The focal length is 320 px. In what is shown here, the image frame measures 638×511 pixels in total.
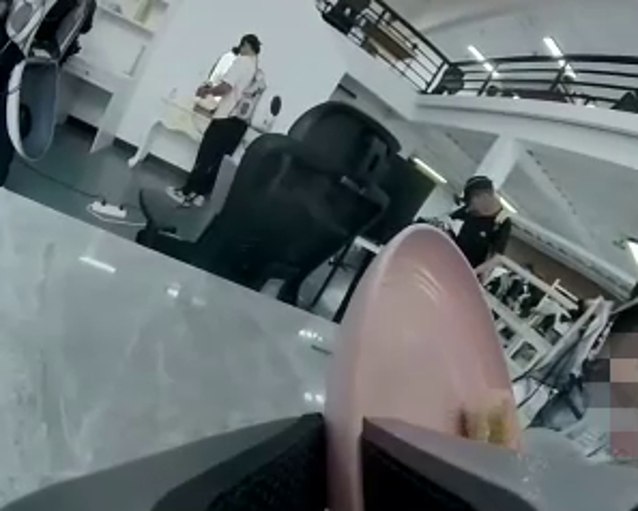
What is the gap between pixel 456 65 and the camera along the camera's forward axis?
4.58m

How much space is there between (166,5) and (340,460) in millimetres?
3696

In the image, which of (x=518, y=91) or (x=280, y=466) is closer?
(x=280, y=466)

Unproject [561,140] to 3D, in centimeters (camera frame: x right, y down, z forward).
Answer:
(233.9, -113.0, 259.0)

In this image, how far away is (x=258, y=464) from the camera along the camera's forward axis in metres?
0.07

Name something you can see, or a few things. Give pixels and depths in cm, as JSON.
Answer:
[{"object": "plate", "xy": [411, 333], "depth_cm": 16.0}]

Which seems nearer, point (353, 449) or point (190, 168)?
point (353, 449)

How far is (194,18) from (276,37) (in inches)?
32.47

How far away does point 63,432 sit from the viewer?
222 millimetres

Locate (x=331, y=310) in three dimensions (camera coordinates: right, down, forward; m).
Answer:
(0.098, 0.428, 2.501)

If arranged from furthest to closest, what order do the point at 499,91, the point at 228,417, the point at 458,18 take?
the point at 458,18 > the point at 499,91 > the point at 228,417

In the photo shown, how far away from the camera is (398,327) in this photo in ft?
0.51

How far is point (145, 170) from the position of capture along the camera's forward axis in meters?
2.90

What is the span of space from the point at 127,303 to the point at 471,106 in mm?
4536

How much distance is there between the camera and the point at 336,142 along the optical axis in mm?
763

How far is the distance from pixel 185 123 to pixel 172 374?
128.11 inches

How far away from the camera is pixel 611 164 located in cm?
214.7

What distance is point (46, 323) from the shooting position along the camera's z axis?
30.1cm
